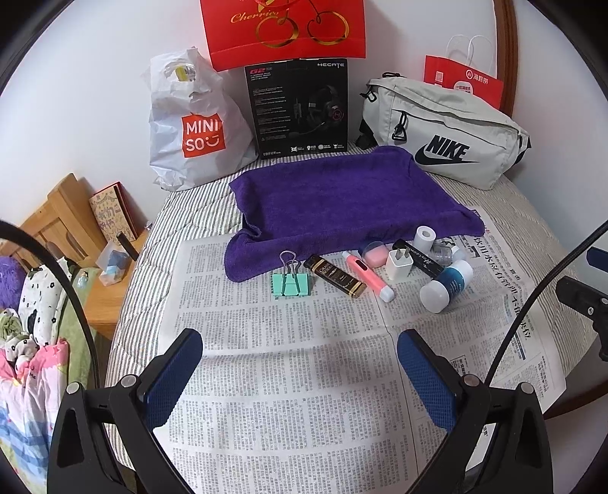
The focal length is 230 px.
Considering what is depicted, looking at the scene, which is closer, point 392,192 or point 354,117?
point 392,192

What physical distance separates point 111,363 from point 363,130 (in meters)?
0.73

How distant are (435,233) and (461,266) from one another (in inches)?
3.34

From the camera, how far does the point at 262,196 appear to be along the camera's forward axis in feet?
1.31

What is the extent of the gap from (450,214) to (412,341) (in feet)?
0.93

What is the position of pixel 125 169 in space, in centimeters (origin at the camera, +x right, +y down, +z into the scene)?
(-55.8, -30.0, 54.2)

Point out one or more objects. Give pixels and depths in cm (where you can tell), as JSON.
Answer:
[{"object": "white roll", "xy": [425, 236], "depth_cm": 29.1}, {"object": "purple towel", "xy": [334, 198], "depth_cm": 38.2}, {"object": "wooden nightstand", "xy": [99, 296]}, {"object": "white Miniso bag", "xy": [189, 125], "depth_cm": 35.5}, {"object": "newspaper", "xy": [288, 360], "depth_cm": 21.7}, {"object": "mint binder clip", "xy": [290, 283], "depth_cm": 27.4}]

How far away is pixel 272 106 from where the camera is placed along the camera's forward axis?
0.41 m

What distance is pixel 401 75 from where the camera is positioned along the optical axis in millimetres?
415

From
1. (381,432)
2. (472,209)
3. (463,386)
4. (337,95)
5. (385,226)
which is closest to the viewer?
(463,386)

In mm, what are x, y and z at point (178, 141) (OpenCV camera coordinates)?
(-244, -245, 372)

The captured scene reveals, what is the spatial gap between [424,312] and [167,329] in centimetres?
31.4

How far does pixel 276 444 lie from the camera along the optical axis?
0.17 meters

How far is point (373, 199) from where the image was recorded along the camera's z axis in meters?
0.37

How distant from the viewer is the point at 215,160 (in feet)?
1.38

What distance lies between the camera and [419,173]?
379mm

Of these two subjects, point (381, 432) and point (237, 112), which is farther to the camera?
point (237, 112)

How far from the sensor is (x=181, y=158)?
0.40m
